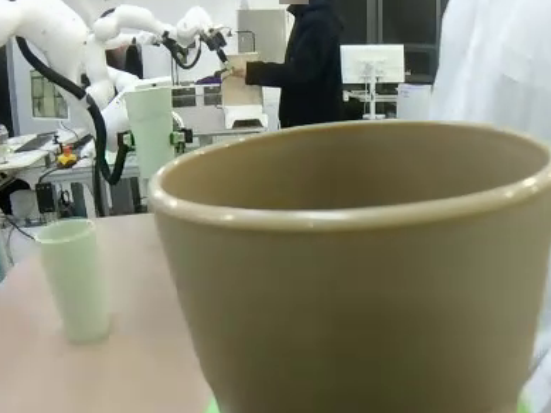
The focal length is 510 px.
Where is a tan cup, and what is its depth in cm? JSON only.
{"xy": [359, 263], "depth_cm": 6.0}
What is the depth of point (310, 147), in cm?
12.2
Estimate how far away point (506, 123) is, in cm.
56.2
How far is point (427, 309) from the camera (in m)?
0.064
